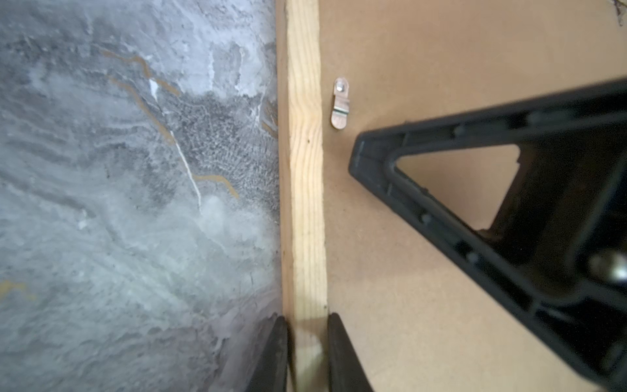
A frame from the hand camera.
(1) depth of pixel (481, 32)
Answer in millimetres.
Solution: 132 millimetres.
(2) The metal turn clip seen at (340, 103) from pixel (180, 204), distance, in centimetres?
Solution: 8.1 centimetres.
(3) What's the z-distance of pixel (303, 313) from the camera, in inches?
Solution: 3.2 inches.
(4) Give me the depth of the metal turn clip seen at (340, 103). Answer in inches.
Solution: 4.0 inches.
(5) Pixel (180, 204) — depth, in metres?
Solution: 0.090 metres.
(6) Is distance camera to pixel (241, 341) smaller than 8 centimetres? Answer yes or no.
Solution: No.
